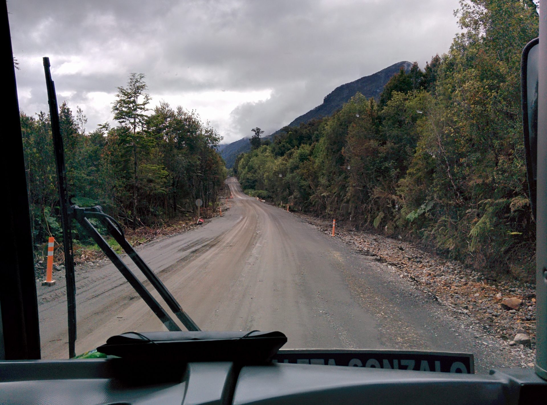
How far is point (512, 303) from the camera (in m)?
5.520
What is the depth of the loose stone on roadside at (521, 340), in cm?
416.0
